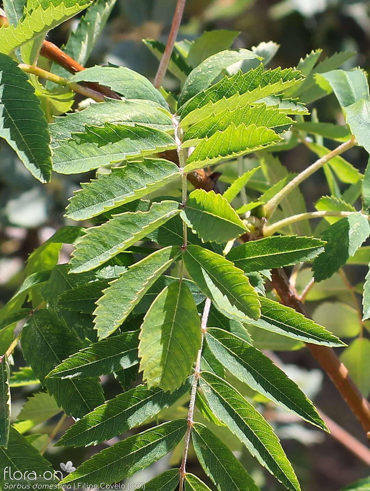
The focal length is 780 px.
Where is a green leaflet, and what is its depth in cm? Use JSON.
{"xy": [120, 415], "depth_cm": 23.6}
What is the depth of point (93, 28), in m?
0.310
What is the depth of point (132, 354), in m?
0.238
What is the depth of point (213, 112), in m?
0.237
